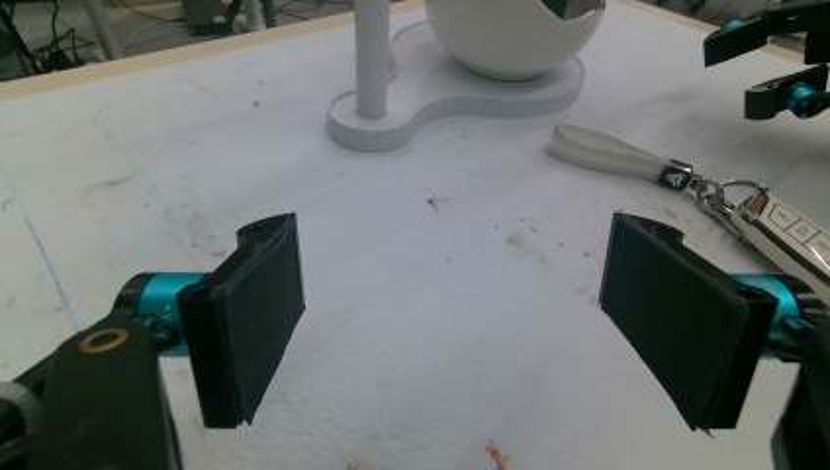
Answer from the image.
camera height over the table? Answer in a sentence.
It's 16.0 cm up.
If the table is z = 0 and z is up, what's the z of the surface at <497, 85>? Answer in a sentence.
Its height is 1.5 cm.
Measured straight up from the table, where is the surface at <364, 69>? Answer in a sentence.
It's 4.5 cm up.
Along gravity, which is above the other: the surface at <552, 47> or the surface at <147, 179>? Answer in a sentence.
It's the surface at <552, 47>.
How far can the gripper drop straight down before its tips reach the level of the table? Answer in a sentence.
The tips are 7.5 cm up.
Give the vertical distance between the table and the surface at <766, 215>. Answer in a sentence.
It's 2.1 cm up.
